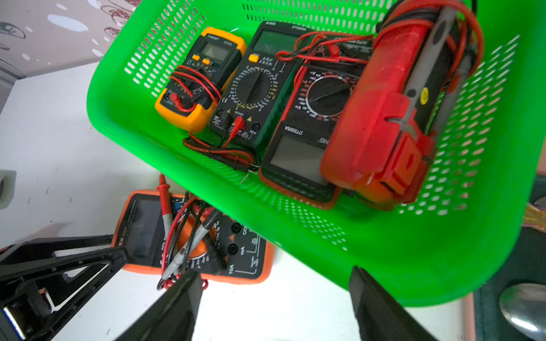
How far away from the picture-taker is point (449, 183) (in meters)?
0.133

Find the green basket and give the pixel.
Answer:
[383, 251]

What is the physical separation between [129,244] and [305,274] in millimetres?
191

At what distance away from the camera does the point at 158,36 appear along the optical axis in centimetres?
25.0

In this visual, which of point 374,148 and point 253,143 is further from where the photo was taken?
point 253,143

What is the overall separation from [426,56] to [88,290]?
32.4 centimetres

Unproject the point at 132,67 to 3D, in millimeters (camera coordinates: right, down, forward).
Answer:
(-175, -117, 236)

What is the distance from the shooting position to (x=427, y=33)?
5.65 inches

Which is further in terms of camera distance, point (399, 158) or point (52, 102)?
point (52, 102)

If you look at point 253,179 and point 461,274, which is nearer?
point 461,274

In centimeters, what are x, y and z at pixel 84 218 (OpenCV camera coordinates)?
(-28.8, 7.1, 29.0)

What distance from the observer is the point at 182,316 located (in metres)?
0.083

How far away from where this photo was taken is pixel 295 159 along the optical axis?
0.194m

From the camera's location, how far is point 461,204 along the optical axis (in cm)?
11.6

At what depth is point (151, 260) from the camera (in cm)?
19.6

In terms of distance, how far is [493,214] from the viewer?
10.1 centimetres

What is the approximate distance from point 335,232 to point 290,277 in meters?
0.088

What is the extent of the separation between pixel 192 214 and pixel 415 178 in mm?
209
